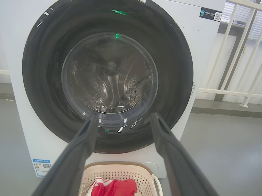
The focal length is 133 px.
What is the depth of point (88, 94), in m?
0.470
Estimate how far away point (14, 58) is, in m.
0.361
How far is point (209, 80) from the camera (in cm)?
143.4
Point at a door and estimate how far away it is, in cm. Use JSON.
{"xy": [173, 70], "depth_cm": 37.5}
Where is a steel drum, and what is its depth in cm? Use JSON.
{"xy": [110, 79], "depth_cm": 44.6}
